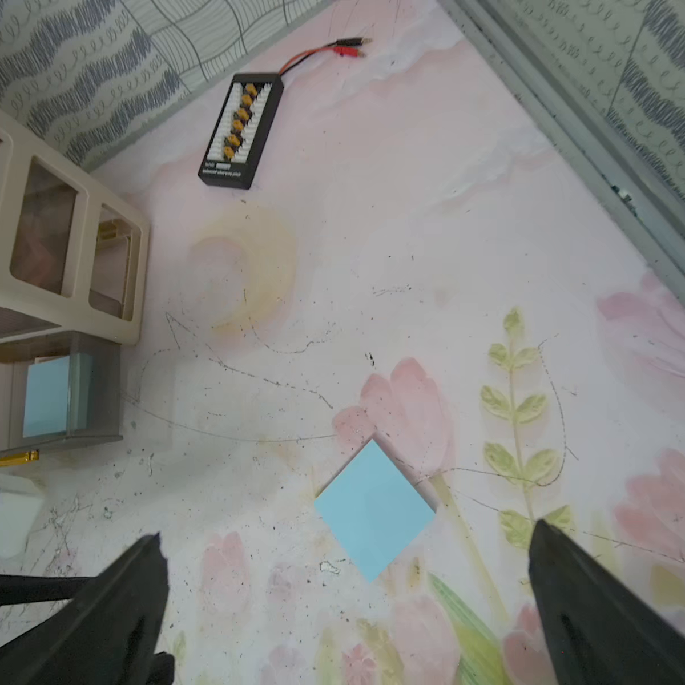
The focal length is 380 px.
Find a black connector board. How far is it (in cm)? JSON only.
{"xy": [249, 108], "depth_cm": 47.5}
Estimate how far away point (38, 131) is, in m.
0.521
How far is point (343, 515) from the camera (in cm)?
33.2
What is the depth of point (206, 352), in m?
0.424
